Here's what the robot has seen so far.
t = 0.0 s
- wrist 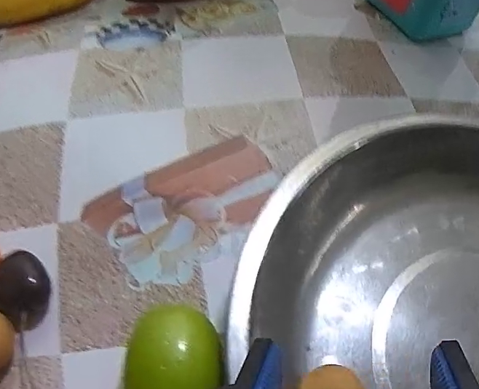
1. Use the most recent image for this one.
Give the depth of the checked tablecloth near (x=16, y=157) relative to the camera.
Looks like 22cm.
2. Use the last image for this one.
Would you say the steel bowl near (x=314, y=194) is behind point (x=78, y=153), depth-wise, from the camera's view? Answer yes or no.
no
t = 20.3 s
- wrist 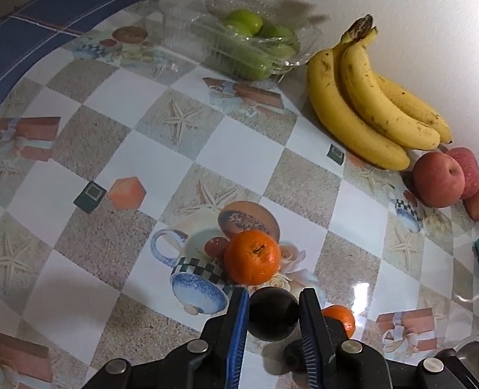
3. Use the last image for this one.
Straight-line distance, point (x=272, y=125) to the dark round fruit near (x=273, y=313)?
That's roughly 20cm.
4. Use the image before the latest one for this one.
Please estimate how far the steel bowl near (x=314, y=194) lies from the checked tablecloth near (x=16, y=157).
Around 16cm, point to point.
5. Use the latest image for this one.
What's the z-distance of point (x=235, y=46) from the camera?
About 27cm from the camera.
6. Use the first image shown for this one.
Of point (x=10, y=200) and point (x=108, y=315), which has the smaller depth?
Pretty sure it's point (x=108, y=315).
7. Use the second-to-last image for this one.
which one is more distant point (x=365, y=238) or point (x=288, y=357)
I'd go with point (x=365, y=238).
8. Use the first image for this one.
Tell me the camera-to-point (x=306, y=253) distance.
It's roughly 18cm from the lens.
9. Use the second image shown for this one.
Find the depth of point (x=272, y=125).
I'd estimate 27cm.
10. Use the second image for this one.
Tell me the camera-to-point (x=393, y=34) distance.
I'd estimate 28cm.
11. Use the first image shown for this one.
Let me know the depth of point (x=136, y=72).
The depth is 26cm.
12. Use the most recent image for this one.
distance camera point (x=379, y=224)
It's 25cm away.
